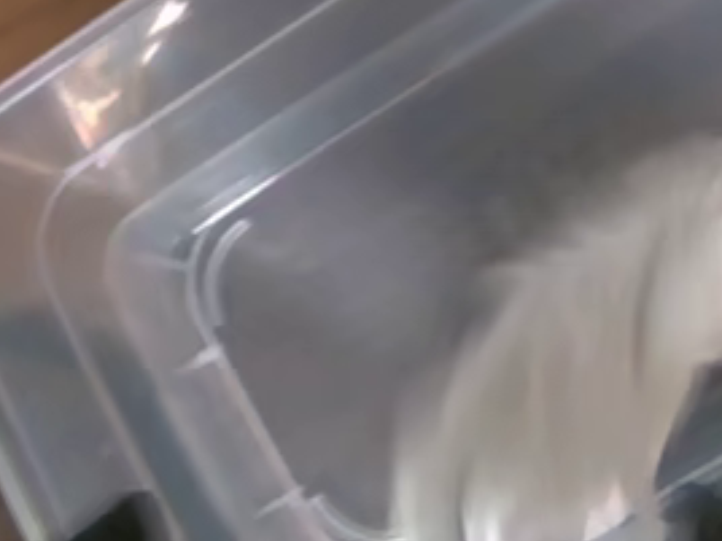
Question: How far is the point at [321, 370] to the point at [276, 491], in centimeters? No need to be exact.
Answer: 4

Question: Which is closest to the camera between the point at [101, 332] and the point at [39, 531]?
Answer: point at [39, 531]

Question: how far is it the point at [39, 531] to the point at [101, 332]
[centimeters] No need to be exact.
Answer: 11

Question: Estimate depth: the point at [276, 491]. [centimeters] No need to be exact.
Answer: 24

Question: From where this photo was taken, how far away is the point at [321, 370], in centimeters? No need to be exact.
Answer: 24

